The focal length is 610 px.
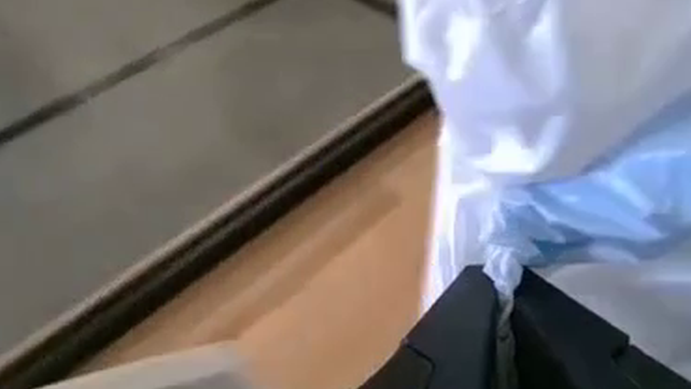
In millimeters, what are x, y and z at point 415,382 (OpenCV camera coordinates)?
(8, 20, 64)

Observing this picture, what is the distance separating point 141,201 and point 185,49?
706mm

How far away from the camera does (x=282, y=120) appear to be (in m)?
1.845

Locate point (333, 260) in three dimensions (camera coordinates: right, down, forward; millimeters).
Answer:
(-7, 46, 430)

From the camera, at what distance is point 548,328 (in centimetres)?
7.6

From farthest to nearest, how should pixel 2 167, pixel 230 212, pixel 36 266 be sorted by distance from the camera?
pixel 2 167, pixel 36 266, pixel 230 212

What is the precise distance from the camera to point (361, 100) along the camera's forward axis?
1877mm

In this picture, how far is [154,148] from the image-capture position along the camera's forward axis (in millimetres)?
1810

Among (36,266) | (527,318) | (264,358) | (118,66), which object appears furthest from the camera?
(118,66)

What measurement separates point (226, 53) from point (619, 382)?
216.0cm

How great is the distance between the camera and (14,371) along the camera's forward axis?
38.4 cm

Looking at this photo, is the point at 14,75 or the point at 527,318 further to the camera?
the point at 14,75

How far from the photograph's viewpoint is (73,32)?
2.284 m

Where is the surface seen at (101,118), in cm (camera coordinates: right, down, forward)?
(-71.8, -22.7, 192.8)

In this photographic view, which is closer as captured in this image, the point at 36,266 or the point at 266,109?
the point at 36,266

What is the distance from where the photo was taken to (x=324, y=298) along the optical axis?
41.0cm

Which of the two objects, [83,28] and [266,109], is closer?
[266,109]

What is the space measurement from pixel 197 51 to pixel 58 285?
37.69 inches

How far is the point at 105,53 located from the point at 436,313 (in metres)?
2.296

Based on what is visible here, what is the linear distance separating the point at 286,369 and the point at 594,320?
32.1 cm

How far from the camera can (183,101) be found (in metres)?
1.946

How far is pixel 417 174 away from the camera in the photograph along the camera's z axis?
1.573 ft

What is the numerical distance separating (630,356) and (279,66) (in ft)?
6.693
